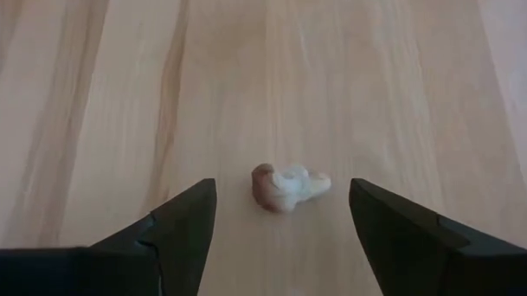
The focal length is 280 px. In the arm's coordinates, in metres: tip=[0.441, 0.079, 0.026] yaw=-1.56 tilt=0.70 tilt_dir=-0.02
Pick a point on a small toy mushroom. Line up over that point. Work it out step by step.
Small toy mushroom: at (285, 188)
Where the gripper would land: (284, 193)
Error right in the picture ≈ 0.000 m
Error up in the picture ≈ 0.003 m
Picture right, in the arm's axes = (cos(yaw), sin(yaw)) = (cos(-1.56), sin(-1.56)) = (0.011, -1.000)
Picture up, in the arm's axes = (-sin(yaw), cos(yaw)) = (1.000, 0.011)
Move = error right · picture right + error up · picture up = 0.000 · (0.011, -1.000) + 0.003 · (1.000, 0.011) = (0.003, 0.000) m
New position = tip + move = (0.441, 0.079) + (0.003, 0.000) = (0.444, 0.079) m
Length of the move = √(0.003² + 0.000²) = 0.003 m
Already lined up (within 0.02 m)? 0.003 < 0.02, so yes
